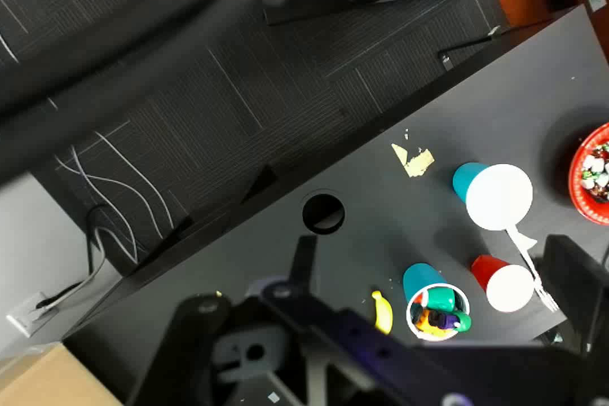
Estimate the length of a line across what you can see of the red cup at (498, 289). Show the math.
Real span: about 7.4 cm
Edges: (493, 307), (507, 263)
Apparent span = sqrt((507 - 493)^2 + (307 - 263)^2) = 46 px
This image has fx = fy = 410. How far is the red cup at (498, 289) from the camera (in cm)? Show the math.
Distance = focal length * real span / apparent span = 410 * 7.4 / 46 = 66.0 cm
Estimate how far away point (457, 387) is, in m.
0.073
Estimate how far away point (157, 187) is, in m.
1.439
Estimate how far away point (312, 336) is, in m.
0.093
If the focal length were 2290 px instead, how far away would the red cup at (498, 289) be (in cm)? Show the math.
Distance = focal length * real span / apparent span = 2290 * 7.4 / 46 = 368.4 cm
